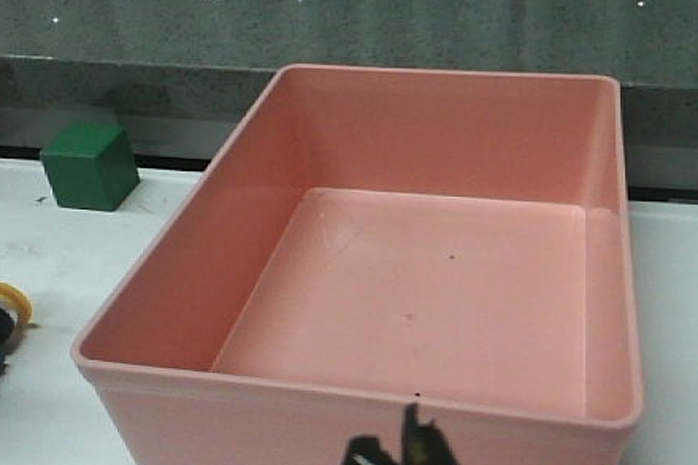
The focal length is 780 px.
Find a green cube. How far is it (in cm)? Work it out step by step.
Location: (91, 167)
Edges: (90, 124), (90, 208)
Span in pixels = 208 - 124 = 84 px
Real span ≈ 6.6 cm
Distance = focal length · real span / span in pixels = 780 · 6.6 / 84 = 61.3 cm
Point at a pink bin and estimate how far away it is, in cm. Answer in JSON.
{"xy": [397, 238], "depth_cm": 56.7}
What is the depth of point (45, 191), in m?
0.645
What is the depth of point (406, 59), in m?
0.596
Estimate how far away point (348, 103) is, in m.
0.576
